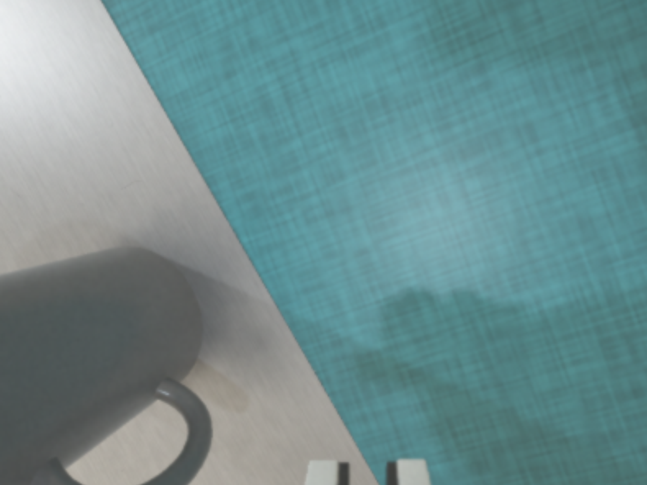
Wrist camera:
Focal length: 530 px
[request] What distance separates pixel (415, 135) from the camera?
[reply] 8.6 in
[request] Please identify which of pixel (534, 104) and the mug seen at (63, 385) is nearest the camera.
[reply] The mug seen at (63, 385)
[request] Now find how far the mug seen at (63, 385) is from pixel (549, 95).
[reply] 7.9 in
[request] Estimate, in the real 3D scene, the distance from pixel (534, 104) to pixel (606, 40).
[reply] 1.4 in
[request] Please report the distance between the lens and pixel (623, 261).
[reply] 8.0 in
